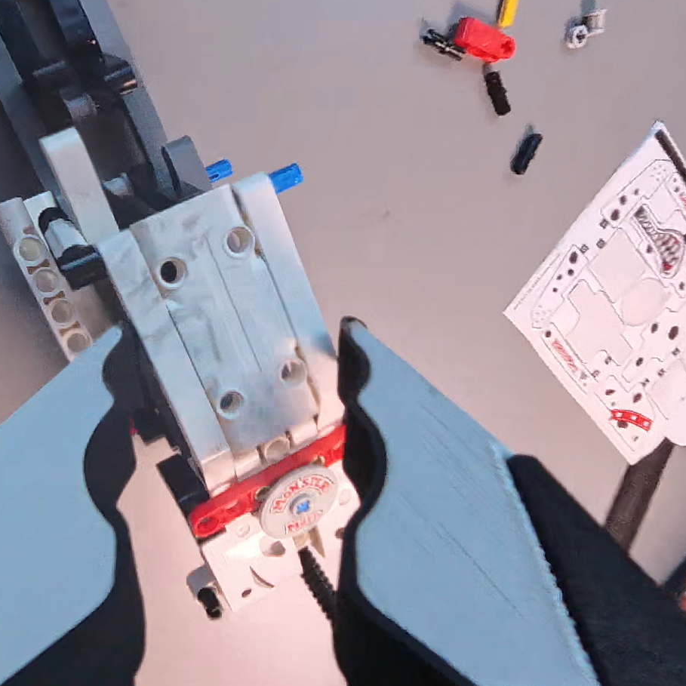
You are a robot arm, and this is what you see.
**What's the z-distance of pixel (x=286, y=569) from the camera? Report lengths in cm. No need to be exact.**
Looks like 17 cm.

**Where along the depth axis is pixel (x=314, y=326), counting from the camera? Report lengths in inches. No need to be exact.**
I'd estimate 6 in.

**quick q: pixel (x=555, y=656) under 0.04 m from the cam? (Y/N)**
N

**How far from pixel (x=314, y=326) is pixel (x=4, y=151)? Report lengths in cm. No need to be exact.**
It comes to 11 cm.

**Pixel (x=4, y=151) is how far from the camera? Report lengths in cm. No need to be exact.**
17 cm from the camera.

